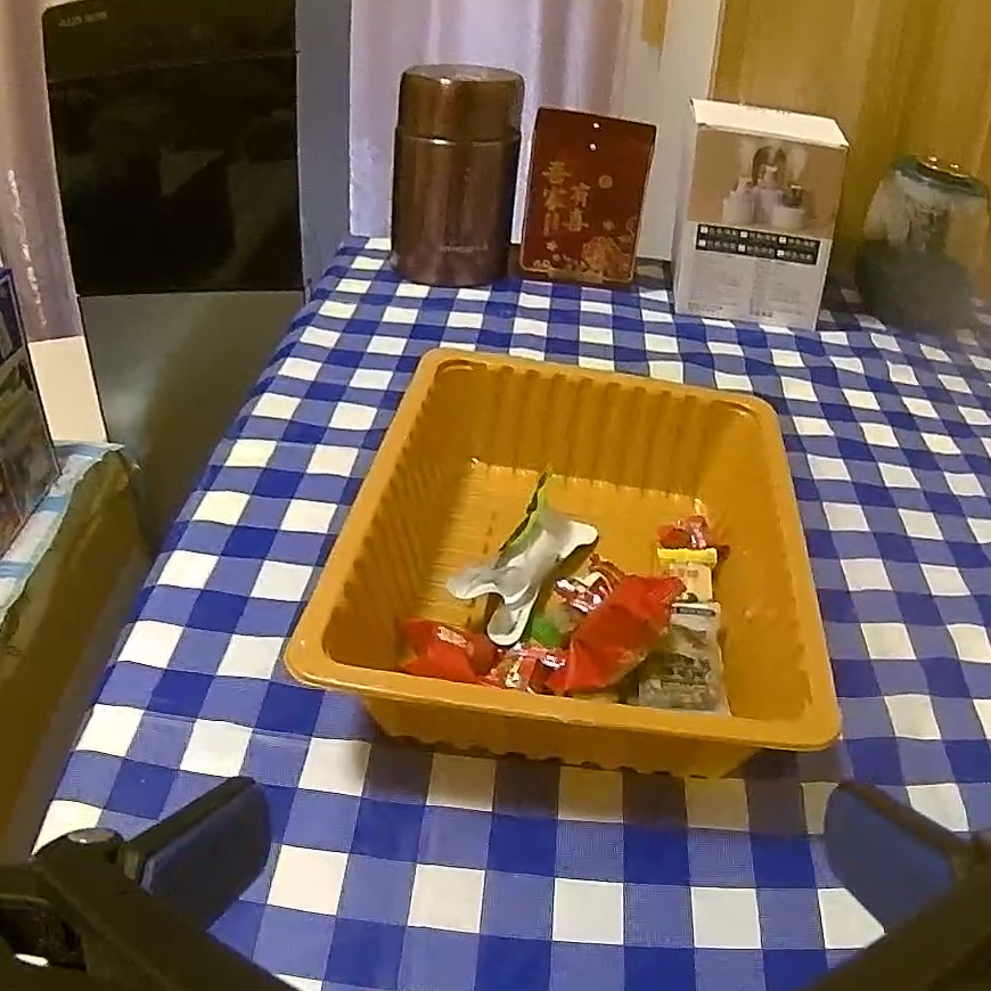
- Please tell me the depth of the orange plastic tray located at (631, 451) as seen from the camera. (Unit: meters) Round it. Just the number.
= 0.52
- Set the gripper width for the orange plastic tray located at (631, 451): how wide is it, in meters? Round it. Just the number.
= 0.22
- Let me know the depth of the white box located at (764, 173). (Unit: meters) Round it. Just the number.
= 0.65
- Which is more close to camera, the red bag located at (613, 641) or the brown canister located at (460, 112)?
= red bag
